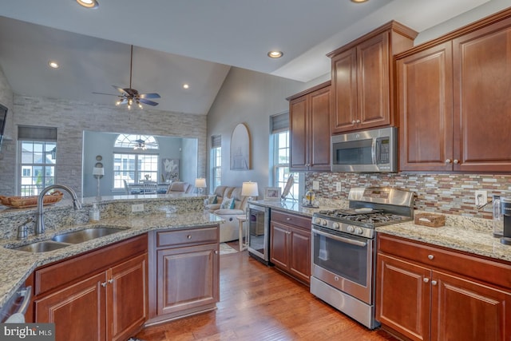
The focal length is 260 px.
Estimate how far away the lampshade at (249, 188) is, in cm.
438.7
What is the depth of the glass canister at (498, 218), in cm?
183.8
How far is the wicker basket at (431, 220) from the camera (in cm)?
221.1
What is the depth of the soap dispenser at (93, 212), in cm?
230.3
